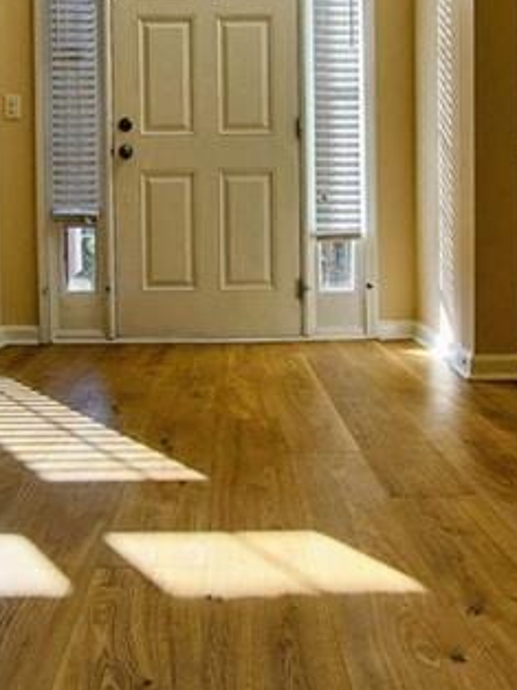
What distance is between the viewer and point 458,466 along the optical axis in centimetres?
245

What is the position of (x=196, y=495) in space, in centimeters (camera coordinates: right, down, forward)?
(-14, 33, 220)

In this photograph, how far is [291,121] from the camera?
454 centimetres

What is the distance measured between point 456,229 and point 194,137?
4.68 ft

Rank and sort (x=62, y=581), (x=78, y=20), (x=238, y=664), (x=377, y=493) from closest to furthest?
(x=238, y=664) → (x=62, y=581) → (x=377, y=493) → (x=78, y=20)

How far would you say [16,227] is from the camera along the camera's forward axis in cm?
458

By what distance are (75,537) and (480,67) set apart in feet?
7.75

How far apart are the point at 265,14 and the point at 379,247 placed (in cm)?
126

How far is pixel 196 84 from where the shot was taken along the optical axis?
4502 millimetres

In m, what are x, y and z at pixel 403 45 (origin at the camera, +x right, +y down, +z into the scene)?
(0.70, -1.46, 4.49)

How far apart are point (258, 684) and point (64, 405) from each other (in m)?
2.00

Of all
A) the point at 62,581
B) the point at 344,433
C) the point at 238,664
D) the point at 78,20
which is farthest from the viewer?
the point at 78,20

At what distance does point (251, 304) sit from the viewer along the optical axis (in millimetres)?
4657

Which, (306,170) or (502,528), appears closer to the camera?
(502,528)

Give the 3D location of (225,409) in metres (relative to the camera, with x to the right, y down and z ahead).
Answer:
(-0.11, 0.20, 3.13)

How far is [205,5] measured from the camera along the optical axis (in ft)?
14.6

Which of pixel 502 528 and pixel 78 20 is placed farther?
pixel 78 20

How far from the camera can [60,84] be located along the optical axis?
4.49 meters

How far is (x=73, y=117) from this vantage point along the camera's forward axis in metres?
4.51

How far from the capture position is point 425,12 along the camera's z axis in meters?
4.22

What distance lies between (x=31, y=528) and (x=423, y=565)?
0.80m

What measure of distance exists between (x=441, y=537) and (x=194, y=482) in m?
0.63

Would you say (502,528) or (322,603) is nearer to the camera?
(322,603)
